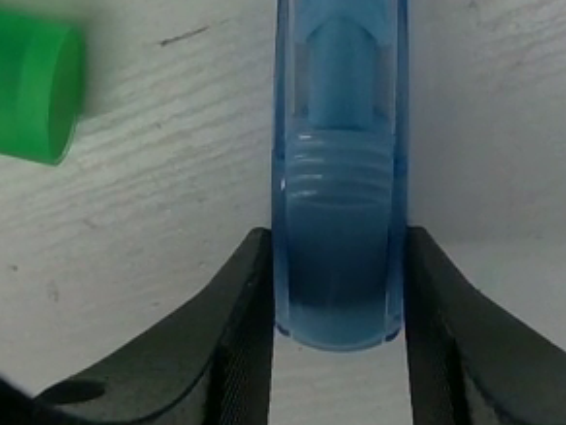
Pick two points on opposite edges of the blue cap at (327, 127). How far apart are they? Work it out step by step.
True size ~ 2.3 cm
Opposite edges: (276, 127), (406, 127)
Size in the image = 406 - 276 = 130 px
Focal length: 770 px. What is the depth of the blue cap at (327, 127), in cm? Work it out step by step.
Depth = focal length * true size / size in the image = 770 * 2.3 / 130 = 13.6 cm
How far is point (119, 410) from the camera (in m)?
0.069
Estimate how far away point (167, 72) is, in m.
0.142
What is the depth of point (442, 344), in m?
0.091
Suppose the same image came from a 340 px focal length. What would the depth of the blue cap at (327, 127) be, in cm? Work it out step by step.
Depth = focal length * true size / size in the image = 340 * 2.3 / 130 = 6.0 cm
